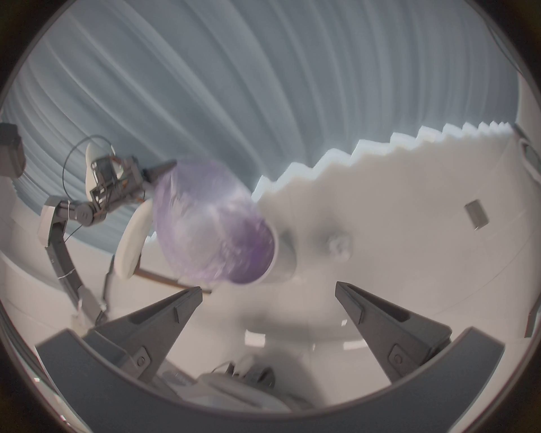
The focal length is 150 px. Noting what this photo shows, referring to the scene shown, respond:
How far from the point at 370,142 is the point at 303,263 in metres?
0.679

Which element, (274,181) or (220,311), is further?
(274,181)

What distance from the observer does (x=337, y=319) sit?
394 mm

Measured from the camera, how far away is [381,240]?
1.406 ft

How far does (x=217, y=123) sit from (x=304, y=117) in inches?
14.01

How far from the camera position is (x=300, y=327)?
0.438 metres

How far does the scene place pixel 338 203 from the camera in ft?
1.889

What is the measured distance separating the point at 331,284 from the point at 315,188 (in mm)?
429

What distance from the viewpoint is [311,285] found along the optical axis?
48.8 centimetres

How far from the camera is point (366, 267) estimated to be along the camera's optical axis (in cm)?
42.1

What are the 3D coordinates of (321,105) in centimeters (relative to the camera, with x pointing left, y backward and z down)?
(-20.6, -47.2, -44.4)

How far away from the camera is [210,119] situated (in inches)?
19.66

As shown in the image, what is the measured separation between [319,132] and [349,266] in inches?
21.92

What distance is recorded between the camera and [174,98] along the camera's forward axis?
0.375 meters

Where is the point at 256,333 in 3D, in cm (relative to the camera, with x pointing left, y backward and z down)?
(5.1, -49.3, 47.3)

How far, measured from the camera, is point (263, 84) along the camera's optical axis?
38.7 cm

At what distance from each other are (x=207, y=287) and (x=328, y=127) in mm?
999

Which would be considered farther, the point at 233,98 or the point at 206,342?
the point at 206,342

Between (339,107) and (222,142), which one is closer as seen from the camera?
(339,107)

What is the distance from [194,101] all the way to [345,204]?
0.725 m

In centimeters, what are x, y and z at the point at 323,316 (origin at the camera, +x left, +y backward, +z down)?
(-18.6, -42.1, 33.9)
